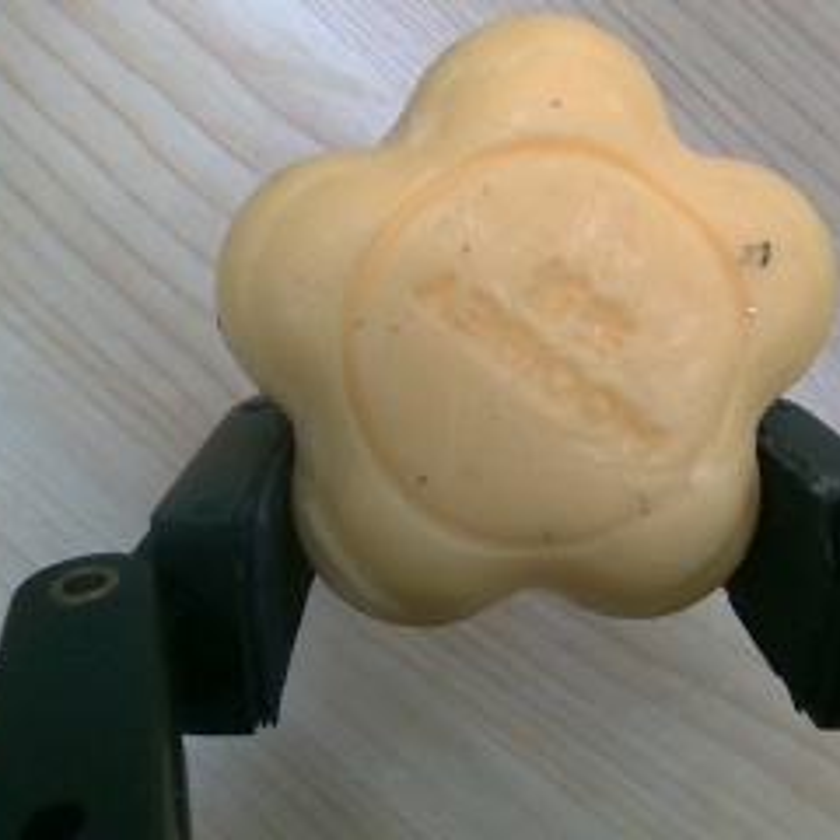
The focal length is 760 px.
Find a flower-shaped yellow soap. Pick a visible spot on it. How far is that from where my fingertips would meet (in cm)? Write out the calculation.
Where the fingertips would meet: pixel (527, 463), depth: about 11.2 cm
Flower-shaped yellow soap: pixel (526, 288), depth: about 6.7 cm
Forward = object depth - fingertip depth = 6.7 - 11.2 = -4.5 cm
Right of the fingertips: about -0.4 cm
Down from the fingertips: about -1.8 cm
Distance = sqrt(forward^2 + right^2 + down^2) = sqrt((-4.5)^2 + (-0.4)^2 + (-1.8)^2) = 4.9 cm
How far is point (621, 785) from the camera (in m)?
0.160
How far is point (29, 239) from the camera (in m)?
0.145
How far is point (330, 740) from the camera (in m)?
0.156
